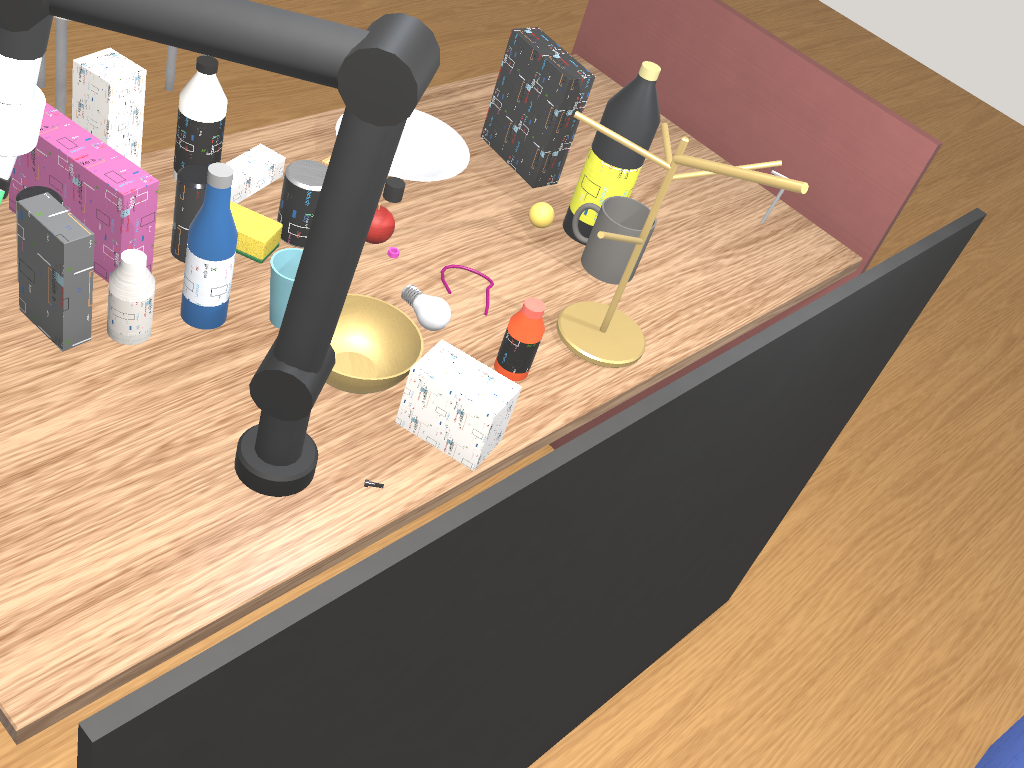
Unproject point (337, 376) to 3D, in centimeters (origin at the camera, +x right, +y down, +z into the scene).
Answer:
(-21.7, -0.9, 140.7)

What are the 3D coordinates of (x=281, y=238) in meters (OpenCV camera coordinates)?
(-0.338, -0.214, 1.660)

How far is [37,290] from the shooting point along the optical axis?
1.368 metres

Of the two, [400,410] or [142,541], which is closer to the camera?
[142,541]

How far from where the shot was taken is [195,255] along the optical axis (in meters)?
1.410

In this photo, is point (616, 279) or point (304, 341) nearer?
point (304, 341)

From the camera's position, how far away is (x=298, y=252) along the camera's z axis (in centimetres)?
150.8

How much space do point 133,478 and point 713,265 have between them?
3.482 feet

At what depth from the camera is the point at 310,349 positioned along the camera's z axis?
3.891 ft

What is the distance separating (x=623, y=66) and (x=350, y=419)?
1.202 m

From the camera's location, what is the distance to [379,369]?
1.515 meters

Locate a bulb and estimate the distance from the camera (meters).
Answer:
[427,308], 1.577 meters

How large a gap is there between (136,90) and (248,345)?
1.299 ft

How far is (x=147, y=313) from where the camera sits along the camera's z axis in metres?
1.411

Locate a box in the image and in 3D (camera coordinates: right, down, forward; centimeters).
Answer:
(536, 106), at (4.1, -46.6, 189.7)

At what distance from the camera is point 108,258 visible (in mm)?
1474

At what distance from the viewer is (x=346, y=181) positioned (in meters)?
1.043

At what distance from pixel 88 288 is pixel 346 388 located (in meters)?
0.330

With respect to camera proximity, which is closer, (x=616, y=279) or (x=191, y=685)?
(x=191, y=685)
